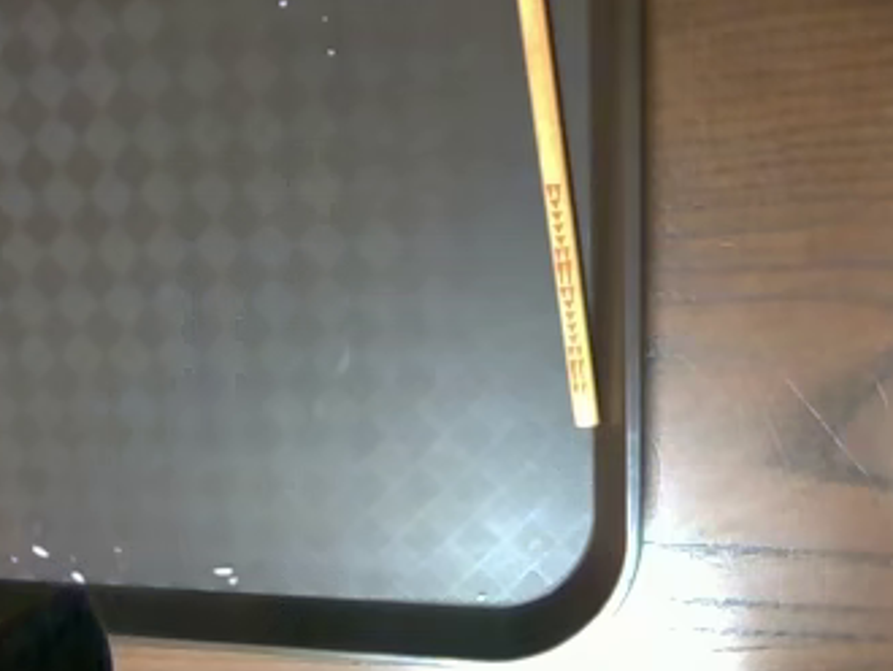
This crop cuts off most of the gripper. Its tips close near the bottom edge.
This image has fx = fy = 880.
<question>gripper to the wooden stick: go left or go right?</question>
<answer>right</answer>
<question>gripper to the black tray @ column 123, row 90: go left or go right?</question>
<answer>left</answer>
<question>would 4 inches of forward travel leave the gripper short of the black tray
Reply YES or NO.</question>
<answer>YES</answer>
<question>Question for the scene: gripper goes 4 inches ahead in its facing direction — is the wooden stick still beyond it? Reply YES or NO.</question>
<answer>YES</answer>
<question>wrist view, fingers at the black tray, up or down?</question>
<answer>up</answer>
